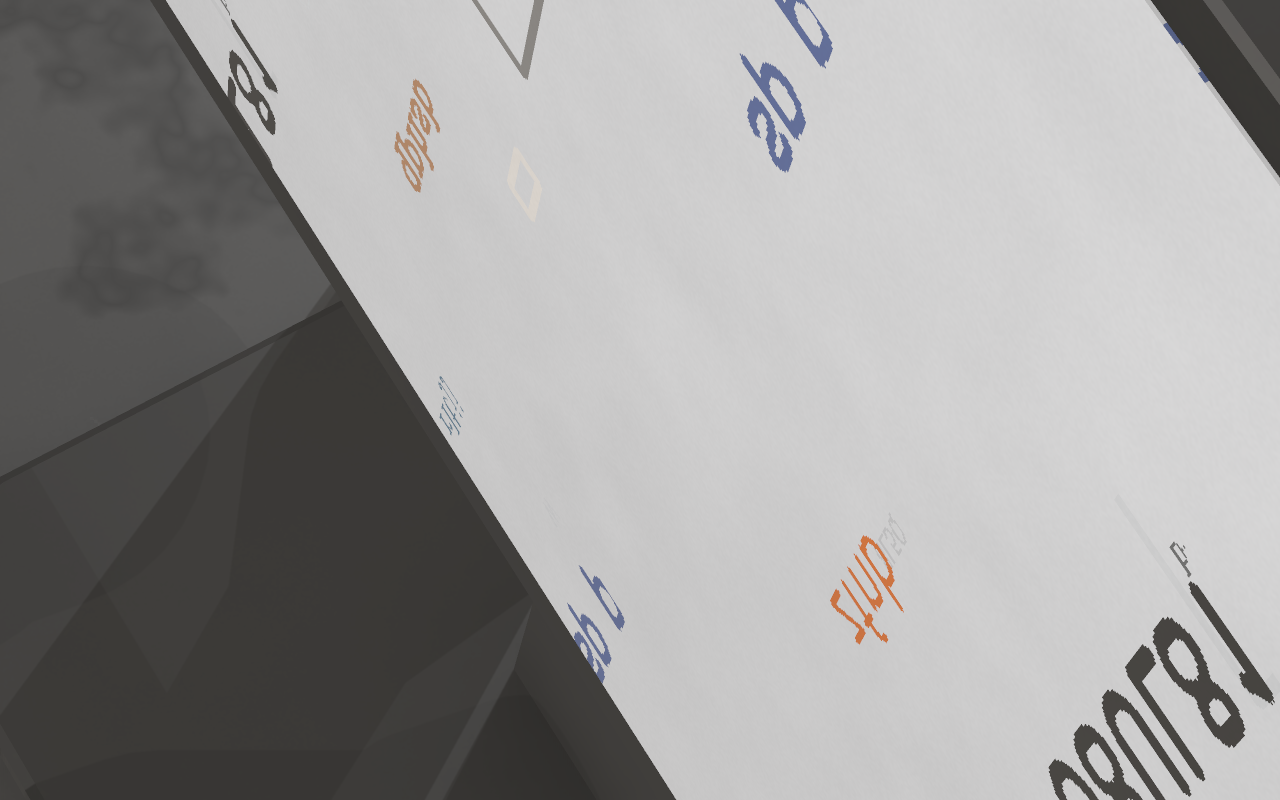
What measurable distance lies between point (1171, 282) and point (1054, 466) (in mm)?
51

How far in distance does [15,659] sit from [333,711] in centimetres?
6.0

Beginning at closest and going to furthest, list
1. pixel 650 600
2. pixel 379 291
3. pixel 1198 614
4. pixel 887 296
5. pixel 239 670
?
pixel 1198 614, pixel 887 296, pixel 650 600, pixel 379 291, pixel 239 670

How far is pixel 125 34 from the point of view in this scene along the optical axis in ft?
2.51

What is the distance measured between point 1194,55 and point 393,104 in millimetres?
244

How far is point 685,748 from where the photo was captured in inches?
23.61

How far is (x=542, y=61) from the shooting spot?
19.83 inches

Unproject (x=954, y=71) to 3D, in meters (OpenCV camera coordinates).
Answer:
(0.033, -0.034, 0.392)

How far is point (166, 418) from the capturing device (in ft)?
2.38

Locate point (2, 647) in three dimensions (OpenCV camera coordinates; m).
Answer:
(-0.119, 0.046, 0.703)

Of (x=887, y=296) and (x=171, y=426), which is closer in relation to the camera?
(x=887, y=296)

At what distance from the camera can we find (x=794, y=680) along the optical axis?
53.5 centimetres

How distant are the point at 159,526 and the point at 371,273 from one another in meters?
0.11

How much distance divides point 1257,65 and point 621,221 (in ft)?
0.59

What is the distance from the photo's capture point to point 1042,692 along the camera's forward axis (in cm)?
45.3

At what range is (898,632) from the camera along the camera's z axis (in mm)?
487

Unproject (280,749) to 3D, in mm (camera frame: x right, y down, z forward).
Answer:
(-67, 65, 702)

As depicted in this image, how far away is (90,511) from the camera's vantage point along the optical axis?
715 mm

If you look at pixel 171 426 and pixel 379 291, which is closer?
pixel 379 291

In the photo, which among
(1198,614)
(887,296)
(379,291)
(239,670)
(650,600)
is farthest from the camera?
(239,670)

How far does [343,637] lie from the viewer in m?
0.71

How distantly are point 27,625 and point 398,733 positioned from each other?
0.238 ft
